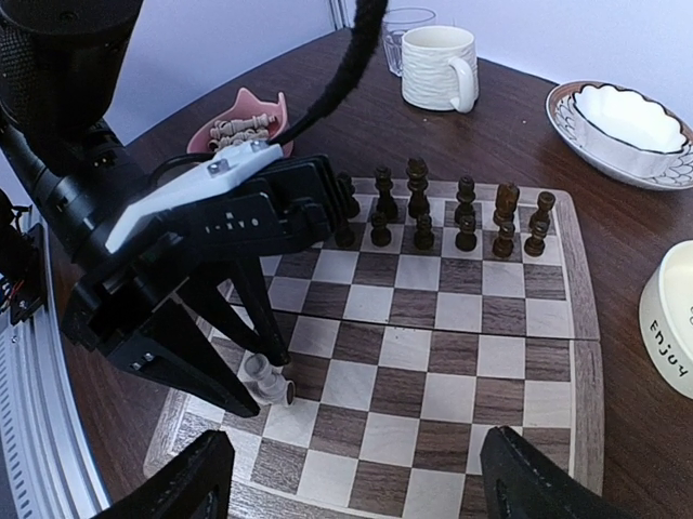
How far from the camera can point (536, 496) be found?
60 millimetres

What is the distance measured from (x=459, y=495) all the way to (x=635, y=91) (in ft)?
1.52

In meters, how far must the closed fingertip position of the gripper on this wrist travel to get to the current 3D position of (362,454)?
0.11

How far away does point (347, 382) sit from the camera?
0.715 ft

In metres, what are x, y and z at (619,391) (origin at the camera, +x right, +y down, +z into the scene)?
(0.187, 0.095, 0.198)

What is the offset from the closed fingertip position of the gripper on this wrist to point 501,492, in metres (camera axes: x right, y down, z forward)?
(0.039, 0.009, -0.013)

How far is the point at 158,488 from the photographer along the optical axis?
0.06 m

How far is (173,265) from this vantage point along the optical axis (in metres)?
0.14

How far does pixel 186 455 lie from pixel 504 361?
0.621 ft

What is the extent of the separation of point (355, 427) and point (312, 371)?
0.153 ft

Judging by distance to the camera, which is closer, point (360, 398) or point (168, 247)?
point (168, 247)

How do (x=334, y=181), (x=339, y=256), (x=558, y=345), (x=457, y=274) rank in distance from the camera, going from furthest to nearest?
(x=339, y=256) > (x=457, y=274) > (x=558, y=345) > (x=334, y=181)

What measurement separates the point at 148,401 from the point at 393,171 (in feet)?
1.03

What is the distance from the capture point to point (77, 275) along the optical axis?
0.36 m

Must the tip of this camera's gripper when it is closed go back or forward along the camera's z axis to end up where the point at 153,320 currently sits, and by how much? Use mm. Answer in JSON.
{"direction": "forward", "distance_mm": 38}

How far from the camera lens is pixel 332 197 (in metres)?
0.11

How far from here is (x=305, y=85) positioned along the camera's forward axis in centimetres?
53.2

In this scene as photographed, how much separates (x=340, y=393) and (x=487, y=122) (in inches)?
13.81

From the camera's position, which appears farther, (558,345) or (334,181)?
(558,345)

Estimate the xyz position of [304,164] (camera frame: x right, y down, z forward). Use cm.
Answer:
(-1.4, -2.7, 10.5)

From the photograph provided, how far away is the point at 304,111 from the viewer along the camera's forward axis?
47.7 cm

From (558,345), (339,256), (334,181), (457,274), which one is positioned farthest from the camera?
(339,256)

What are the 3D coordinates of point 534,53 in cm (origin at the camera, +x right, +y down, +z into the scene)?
(28.0, -31.2, 45.7)

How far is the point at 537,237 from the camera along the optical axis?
23.7cm

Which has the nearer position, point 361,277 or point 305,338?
point 305,338

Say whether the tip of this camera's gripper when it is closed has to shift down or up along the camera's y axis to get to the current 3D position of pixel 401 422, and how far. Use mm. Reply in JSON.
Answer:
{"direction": "down", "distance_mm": 42}

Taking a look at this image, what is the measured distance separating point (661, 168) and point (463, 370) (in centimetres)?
28.3
